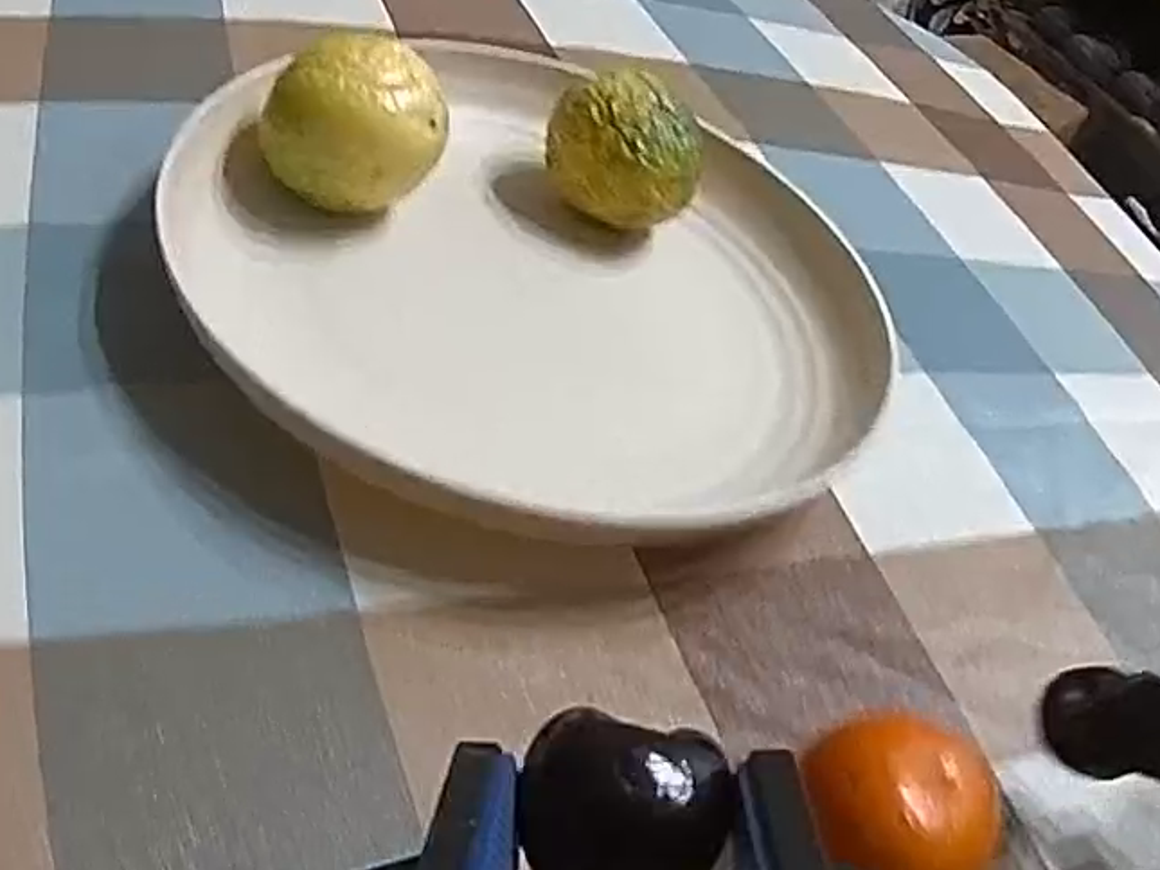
If the camera were pointing due south, would the yellow fruit at pixel (353, 121) be west or east of the green fruit at pixel (623, 151)?
Answer:
east
After trading the spots of the green fruit at pixel (623, 151) and the yellow fruit at pixel (353, 121), which way would the green fruit at pixel (623, 151) have moved in the picture, right or left?
Answer:
left
If depth keying removed only the more distant of the dark plum and the green fruit at pixel (623, 151), would the green fruit at pixel (623, 151) disappear from the picture?
Answer:
yes
If this picture were rotated 90 degrees counterclockwise, which of the yellow fruit at pixel (353, 121) or the dark plum would be further left?
Answer:
the yellow fruit
Treated as a south-up map, would the yellow fruit at pixel (353, 121) lie to the north of the dark plum?
Answer:
no
